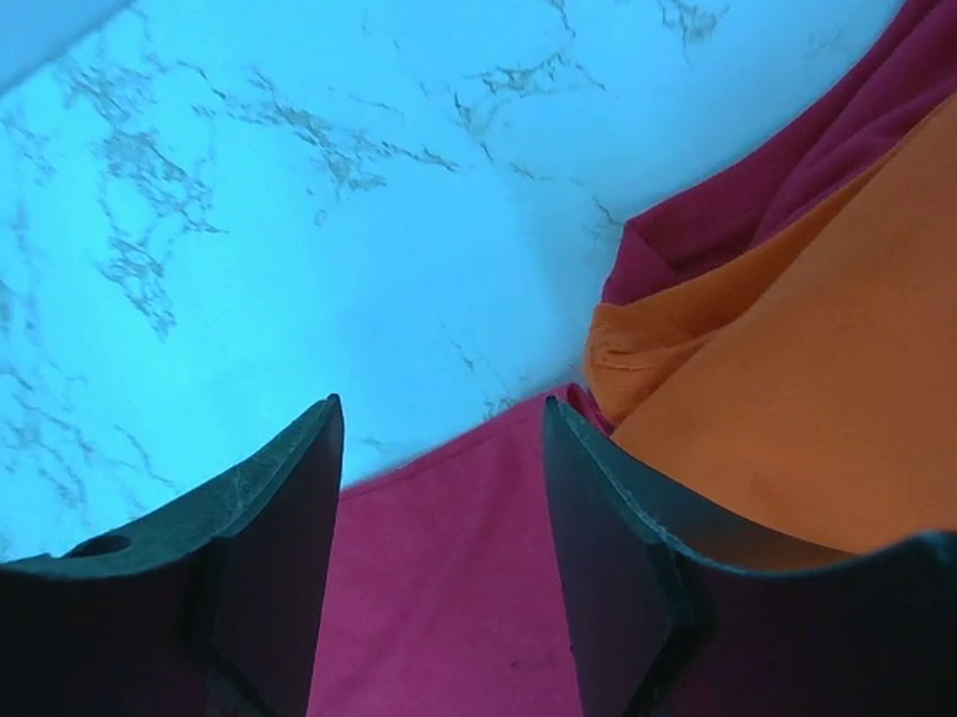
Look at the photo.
gripper tip distance to the crimson cloth located at (442, 639): 5.5 inches
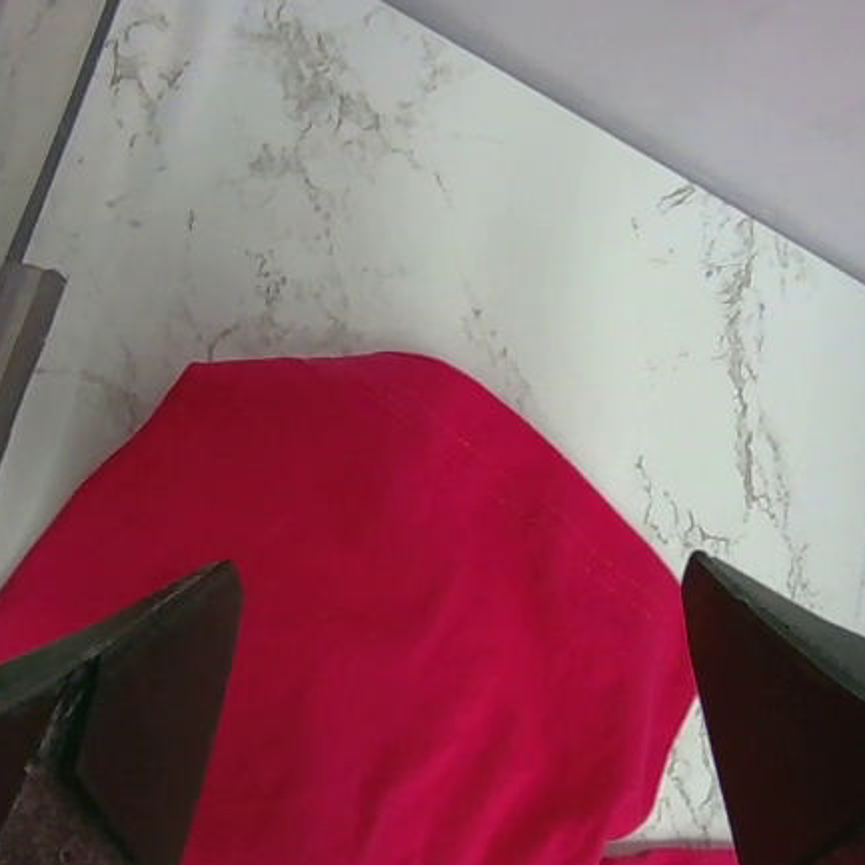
gripper tip distance to the crimson cloth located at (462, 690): 3.4 inches
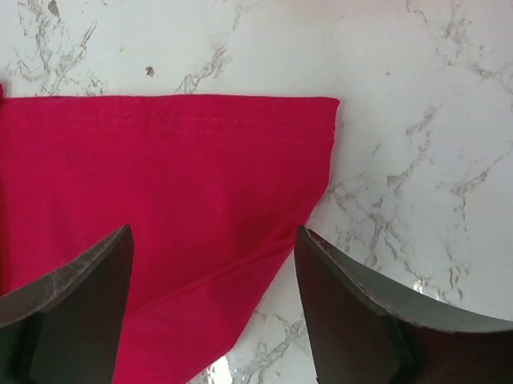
gripper tip distance to the crimson cloth located at (4, 186): 6.6 inches
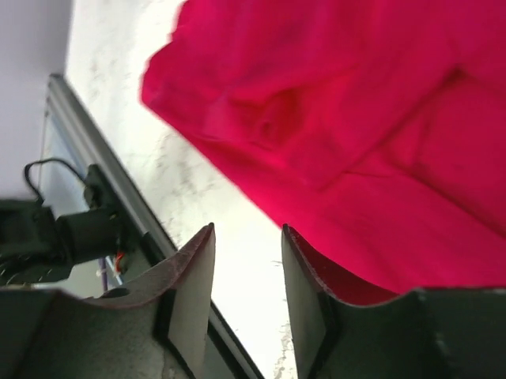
gripper tip distance to the crimson cloth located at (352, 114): 3.3 inches
